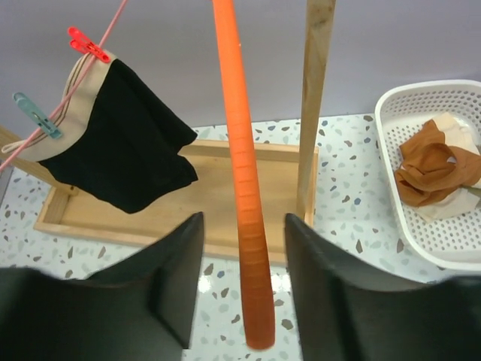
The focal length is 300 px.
- how far is the teal clip off the gripper centerline, left or right? Roughly is fine.
- The arm's lateral step to align the jaws with the teal clip is 222 millimeters to the left.
- find the forward offset of the teal clip from the fingertips along the gripper's axis
Roughly is fine.
- The approach-axis offset between the TCP and the teal clip is 169 millimeters.
